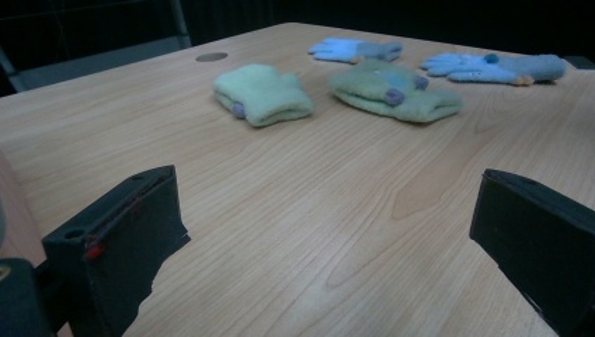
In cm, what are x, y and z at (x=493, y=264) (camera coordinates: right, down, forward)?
(9.6, 4.7, 14.8)

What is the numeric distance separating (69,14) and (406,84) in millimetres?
1685

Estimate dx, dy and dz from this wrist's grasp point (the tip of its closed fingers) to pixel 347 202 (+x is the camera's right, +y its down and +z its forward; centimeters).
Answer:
(2.1, 1.4, 7.6)

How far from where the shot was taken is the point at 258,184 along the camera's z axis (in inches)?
8.25

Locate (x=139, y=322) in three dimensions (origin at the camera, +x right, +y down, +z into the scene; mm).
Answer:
(-70, 68, 134)

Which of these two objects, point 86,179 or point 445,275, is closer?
point 445,275

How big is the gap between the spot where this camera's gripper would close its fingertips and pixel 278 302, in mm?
62

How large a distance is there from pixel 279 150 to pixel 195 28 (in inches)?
59.73

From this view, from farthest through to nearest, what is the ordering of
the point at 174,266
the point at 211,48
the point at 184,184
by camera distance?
the point at 211,48 > the point at 184,184 > the point at 174,266

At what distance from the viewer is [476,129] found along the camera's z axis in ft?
0.82

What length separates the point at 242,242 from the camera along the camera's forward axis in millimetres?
169

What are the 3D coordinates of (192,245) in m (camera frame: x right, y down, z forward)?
(-0.058, 0.042, 0.169)

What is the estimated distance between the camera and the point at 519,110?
0.27m

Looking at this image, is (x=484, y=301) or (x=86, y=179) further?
(x=86, y=179)

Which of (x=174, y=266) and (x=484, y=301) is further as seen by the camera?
(x=174, y=266)

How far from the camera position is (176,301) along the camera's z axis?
14.2cm

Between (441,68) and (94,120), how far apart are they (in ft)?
1.26

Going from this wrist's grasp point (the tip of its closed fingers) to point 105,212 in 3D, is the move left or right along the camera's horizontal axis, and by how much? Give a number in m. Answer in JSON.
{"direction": "left", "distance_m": 0.052}

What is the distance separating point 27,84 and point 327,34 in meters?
1.40

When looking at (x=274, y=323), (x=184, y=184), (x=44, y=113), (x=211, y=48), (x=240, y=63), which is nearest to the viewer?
(x=274, y=323)

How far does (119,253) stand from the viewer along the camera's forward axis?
0.220 feet

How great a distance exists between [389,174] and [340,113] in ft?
0.34

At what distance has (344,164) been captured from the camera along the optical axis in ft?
0.73

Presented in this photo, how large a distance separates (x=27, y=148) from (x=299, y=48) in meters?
0.37

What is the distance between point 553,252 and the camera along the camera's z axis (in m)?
0.06

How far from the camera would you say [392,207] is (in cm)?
18.5

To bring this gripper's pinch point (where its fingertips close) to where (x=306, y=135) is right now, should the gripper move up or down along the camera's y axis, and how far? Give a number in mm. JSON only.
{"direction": "up", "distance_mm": 36}
